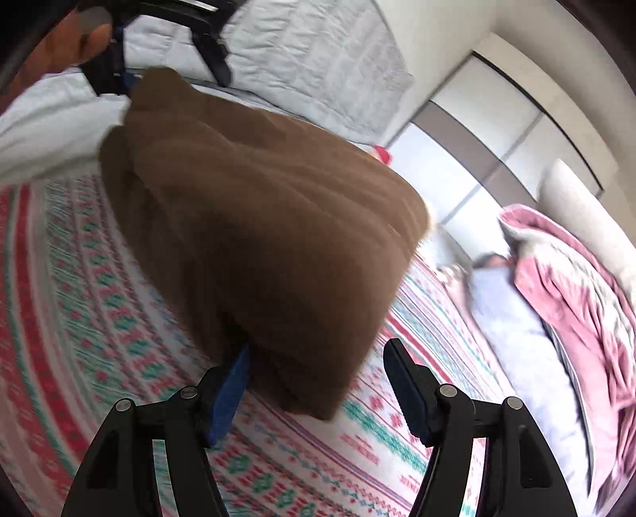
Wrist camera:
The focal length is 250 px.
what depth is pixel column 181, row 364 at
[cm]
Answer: Roughly 10.4 cm.
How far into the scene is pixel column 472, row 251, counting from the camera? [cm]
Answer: The depth is 165.8 cm.
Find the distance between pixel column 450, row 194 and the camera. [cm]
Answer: Approximately 163.2 cm.
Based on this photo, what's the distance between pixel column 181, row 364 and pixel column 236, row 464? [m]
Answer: Looks like 0.058 m.
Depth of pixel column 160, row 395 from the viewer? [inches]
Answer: Estimated at 3.4 in.
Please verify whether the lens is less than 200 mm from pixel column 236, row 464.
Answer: yes
